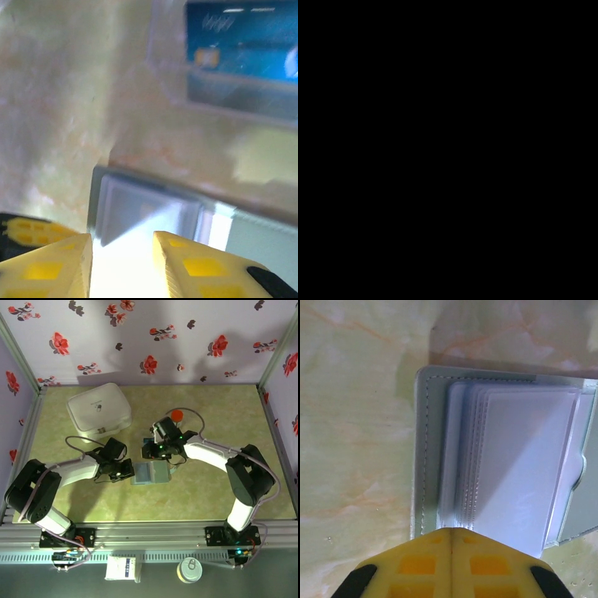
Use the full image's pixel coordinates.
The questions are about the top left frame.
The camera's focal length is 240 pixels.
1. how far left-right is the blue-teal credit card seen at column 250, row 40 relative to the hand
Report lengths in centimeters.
right: 5.3 cm
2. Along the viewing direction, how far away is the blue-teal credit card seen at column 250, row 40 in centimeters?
roughly 9.9 cm
